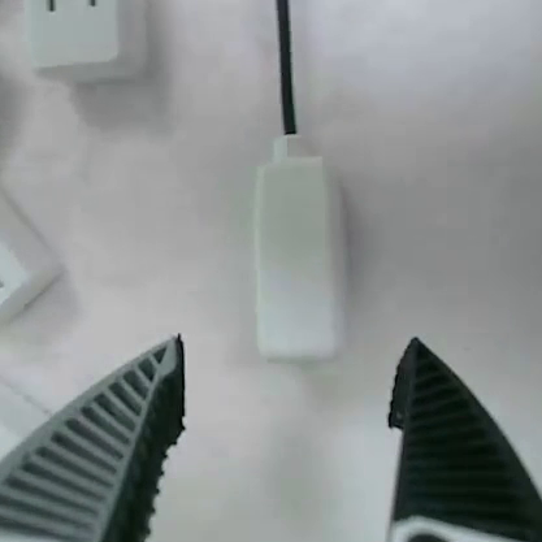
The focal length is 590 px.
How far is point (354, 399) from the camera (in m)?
0.168
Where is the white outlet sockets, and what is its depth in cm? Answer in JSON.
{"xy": [69, 4], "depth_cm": 16.0}
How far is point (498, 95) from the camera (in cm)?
15.0
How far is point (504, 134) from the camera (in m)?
0.150
